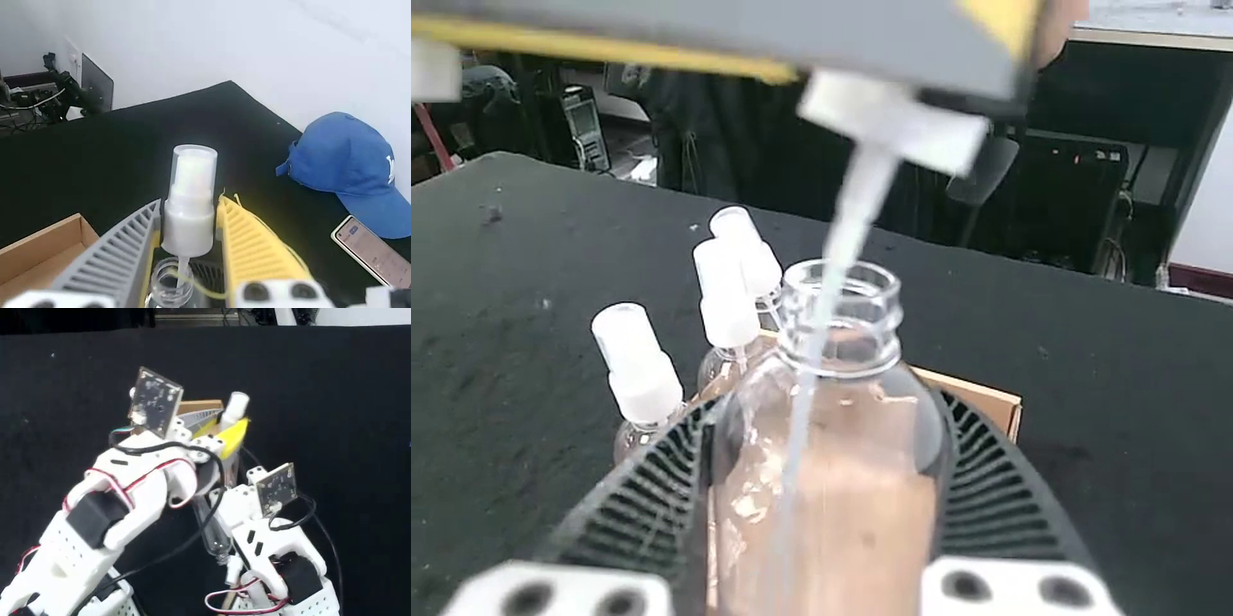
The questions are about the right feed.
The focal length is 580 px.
1. Tell me how much more distant point (564,299) is than point (470,574). Report lengths in centimeters.
14.9 cm.
2. how far apart point (632,413) and point (594,344)
Report lengths in centimeters.
18.5 cm.
3. Point (534,337) is how far from the camera in centimeters?
38.0 cm.
4. From this vantage point, how far off is point (948,56) in centimeters?
8.7 cm.
5. does point (598,353) sit closer to the lens than point (632,413) does
No.
6. What distance is point (594,344) from the camera at in centimeters?
37.3 cm.
